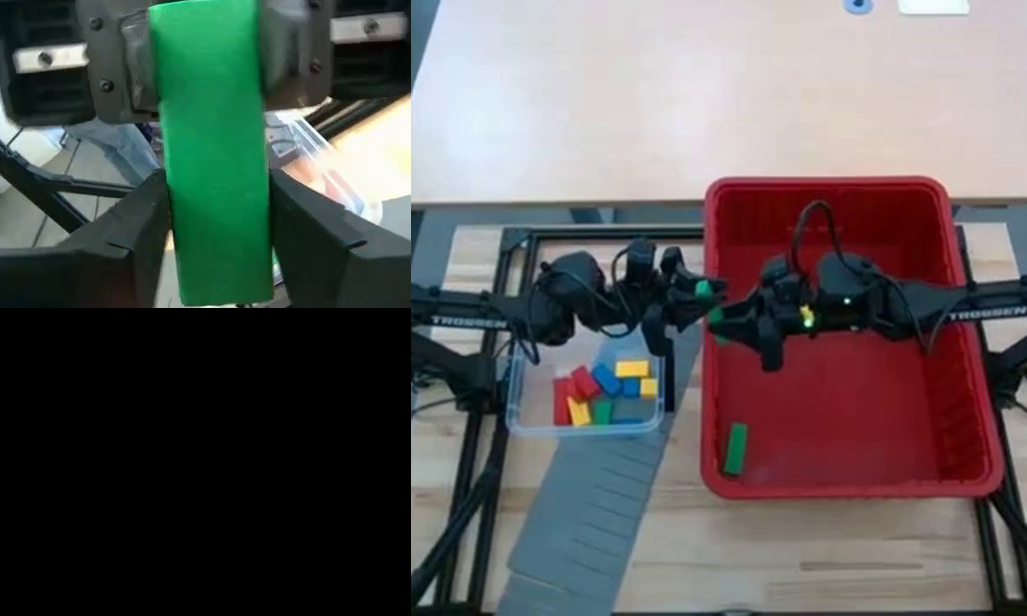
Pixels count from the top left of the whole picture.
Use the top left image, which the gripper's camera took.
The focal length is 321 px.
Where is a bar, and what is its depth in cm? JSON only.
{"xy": [210, 132], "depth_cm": 9.2}
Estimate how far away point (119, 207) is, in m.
0.076
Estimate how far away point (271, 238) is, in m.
0.097
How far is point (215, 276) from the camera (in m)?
0.097
